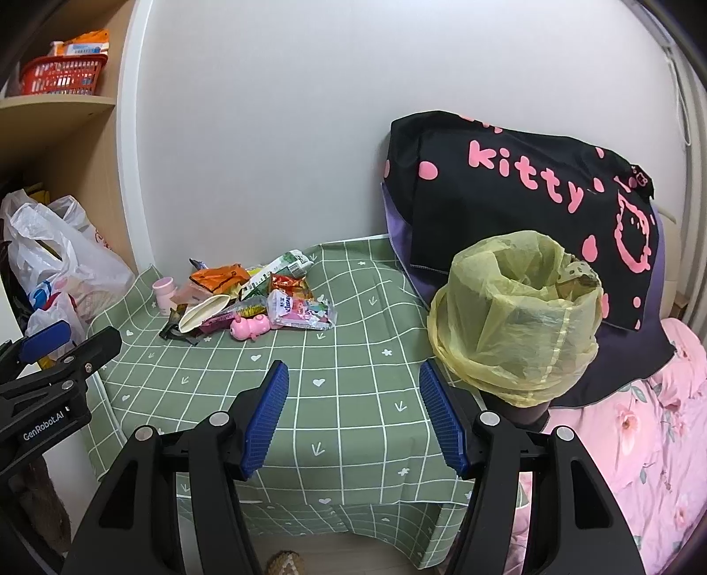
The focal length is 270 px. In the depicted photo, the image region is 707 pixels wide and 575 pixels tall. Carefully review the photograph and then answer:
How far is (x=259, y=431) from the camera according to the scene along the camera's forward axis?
0.08 metres

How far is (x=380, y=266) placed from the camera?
1.609 feet

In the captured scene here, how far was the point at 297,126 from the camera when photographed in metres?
0.44

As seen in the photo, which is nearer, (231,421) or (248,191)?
(231,421)

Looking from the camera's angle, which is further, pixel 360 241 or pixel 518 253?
pixel 360 241

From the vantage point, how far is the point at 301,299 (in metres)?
0.44

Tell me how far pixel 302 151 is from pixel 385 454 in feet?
1.67

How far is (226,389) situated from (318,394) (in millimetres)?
123

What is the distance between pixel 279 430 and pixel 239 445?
0.22 m

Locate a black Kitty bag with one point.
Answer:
(522, 195)

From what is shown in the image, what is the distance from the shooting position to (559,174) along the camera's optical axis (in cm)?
39.6

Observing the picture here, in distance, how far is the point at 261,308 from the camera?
423mm

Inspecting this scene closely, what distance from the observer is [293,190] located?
1.643 ft

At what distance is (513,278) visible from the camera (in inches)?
14.01

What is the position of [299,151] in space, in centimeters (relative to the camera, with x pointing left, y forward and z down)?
(10.1, 46.5, -27.9)

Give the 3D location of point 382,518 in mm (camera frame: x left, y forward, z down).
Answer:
(-53, 358, 385)

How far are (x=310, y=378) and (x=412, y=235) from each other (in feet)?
0.94

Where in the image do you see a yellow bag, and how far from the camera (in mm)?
(517, 314), 240 mm

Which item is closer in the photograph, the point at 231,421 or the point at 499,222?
the point at 231,421
